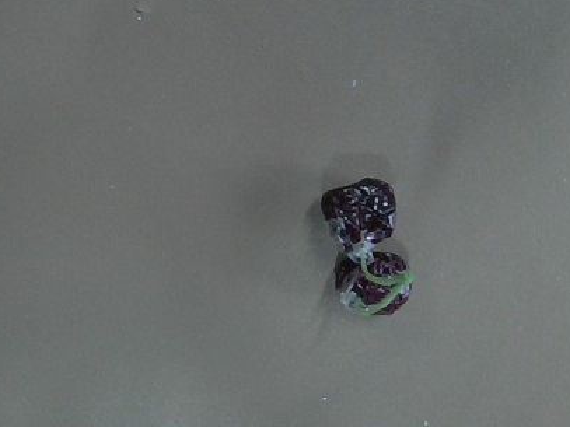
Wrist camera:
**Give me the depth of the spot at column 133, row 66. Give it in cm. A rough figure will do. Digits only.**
24

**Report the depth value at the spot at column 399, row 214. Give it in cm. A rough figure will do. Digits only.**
25

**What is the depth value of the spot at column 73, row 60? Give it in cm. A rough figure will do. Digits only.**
23

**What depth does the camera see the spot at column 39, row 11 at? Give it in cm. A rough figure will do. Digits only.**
23

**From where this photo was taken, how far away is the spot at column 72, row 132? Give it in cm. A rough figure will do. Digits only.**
24

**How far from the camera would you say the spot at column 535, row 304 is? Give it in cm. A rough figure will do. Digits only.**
26

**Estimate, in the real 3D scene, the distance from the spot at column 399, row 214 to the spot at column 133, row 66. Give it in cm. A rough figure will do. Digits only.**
11

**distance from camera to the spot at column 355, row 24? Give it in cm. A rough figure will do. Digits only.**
23

